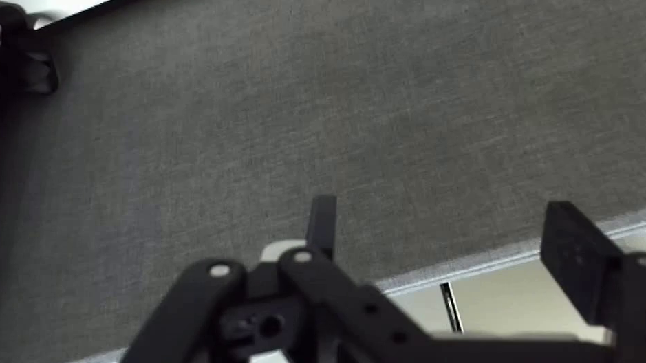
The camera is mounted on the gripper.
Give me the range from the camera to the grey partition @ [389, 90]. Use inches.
about 18.5 inches
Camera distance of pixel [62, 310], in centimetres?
about 49.8 centimetres
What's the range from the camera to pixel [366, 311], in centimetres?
about 9.4 centimetres
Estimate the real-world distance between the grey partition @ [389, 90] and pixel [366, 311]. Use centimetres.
about 39.6 centimetres
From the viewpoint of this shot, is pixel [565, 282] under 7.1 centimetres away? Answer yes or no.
no
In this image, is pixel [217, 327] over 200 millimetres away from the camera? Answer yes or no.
no
